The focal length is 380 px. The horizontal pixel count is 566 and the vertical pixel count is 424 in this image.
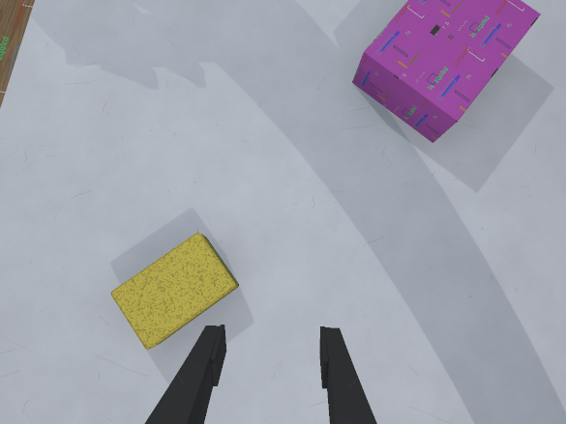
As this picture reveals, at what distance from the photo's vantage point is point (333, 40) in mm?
417

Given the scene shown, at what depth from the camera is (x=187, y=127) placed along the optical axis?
1.299 ft

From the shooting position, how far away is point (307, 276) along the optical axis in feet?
1.22

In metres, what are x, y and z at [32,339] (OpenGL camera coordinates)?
(-0.231, -0.118, -0.356)

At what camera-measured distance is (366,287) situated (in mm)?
370

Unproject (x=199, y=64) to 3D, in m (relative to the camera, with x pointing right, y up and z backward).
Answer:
(-0.089, 0.158, -0.409)

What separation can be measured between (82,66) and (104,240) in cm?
18.8

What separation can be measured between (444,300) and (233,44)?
0.34 m

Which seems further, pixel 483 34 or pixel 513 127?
pixel 513 127

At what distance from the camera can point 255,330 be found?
0.36 m

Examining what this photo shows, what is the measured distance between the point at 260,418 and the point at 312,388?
0.177 feet

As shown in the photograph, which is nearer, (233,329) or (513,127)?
(233,329)

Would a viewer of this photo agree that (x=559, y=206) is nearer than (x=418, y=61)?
No

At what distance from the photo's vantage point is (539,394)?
0.35 meters

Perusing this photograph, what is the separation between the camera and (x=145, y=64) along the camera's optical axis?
16.06 inches

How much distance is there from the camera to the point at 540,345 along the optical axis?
363 millimetres

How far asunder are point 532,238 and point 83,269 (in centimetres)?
44.2

